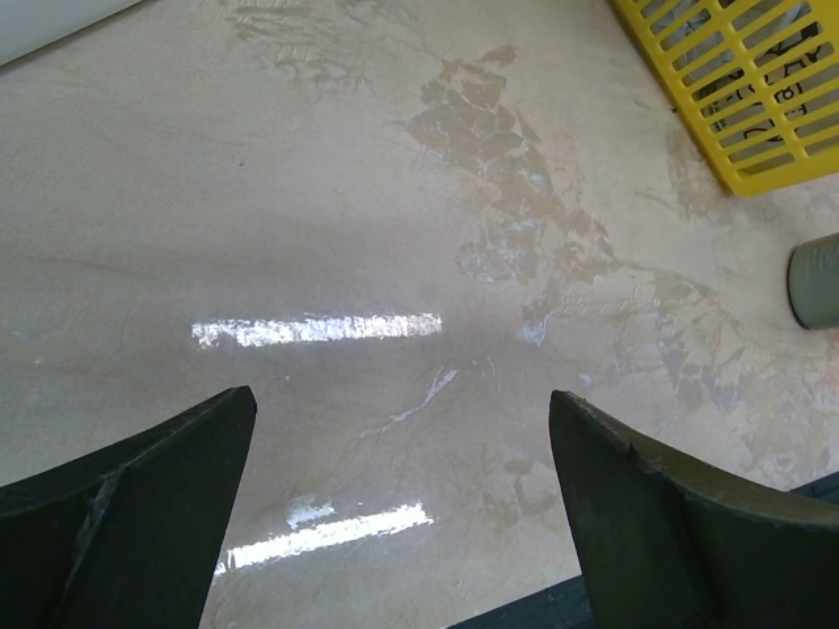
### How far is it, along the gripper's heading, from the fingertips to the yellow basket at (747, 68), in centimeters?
approximately 28.3 cm

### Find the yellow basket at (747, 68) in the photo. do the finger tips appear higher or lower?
lower

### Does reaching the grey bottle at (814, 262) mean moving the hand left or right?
right

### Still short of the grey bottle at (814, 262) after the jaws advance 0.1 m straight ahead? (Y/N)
Y

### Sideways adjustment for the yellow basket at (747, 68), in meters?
right: 0.234 m

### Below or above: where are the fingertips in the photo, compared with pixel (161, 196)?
below

